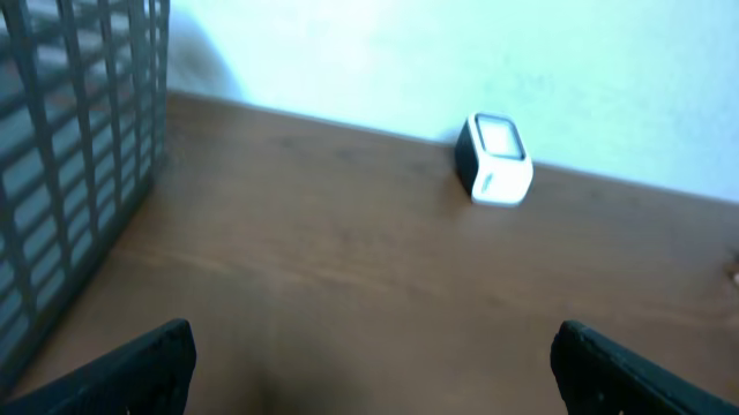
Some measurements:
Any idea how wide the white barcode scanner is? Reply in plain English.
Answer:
Width-wise, the white barcode scanner comes in at 11.2 centimetres.
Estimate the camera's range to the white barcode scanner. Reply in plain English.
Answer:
The camera sees the white barcode scanner at a depth of 51.9 centimetres.
